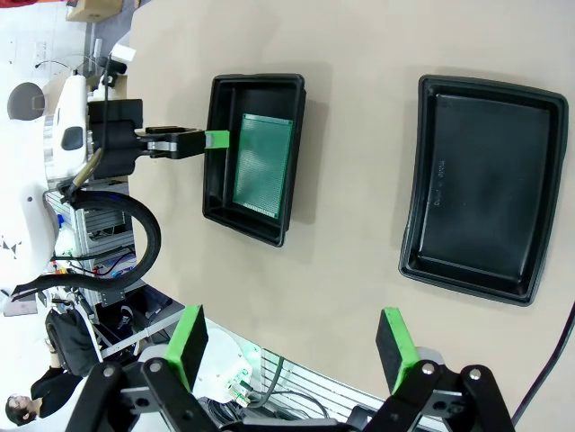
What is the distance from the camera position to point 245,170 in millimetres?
406

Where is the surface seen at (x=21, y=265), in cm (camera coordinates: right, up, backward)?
(-28.5, -4.5, -25.7)

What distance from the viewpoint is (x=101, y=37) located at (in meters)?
2.220

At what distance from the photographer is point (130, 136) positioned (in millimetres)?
309

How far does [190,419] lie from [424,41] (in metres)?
0.337

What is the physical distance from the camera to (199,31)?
421mm

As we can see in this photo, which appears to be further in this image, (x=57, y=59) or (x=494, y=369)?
(x=57, y=59)

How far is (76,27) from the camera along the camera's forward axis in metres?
2.192

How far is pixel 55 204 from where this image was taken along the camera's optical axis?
148.5 centimetres

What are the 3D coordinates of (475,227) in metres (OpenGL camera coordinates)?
(0.181, -0.003, -0.274)

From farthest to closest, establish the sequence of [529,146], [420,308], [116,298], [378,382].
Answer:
[116,298] > [378,382] > [420,308] > [529,146]

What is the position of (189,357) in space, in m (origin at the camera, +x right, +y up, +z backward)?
(-0.035, -0.047, -0.103)

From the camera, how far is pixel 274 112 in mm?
372

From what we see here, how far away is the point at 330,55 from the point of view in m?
0.320

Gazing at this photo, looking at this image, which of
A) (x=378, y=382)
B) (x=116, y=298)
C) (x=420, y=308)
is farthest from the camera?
(x=116, y=298)

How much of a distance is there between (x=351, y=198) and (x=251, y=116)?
162 millimetres

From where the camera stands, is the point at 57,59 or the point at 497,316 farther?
the point at 57,59

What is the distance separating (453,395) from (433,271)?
22.6 centimetres

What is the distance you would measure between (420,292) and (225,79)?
33.8 centimetres

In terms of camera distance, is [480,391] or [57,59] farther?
[57,59]

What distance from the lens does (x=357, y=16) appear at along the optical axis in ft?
0.952

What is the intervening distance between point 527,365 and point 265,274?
1.186 ft

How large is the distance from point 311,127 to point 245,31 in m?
0.170
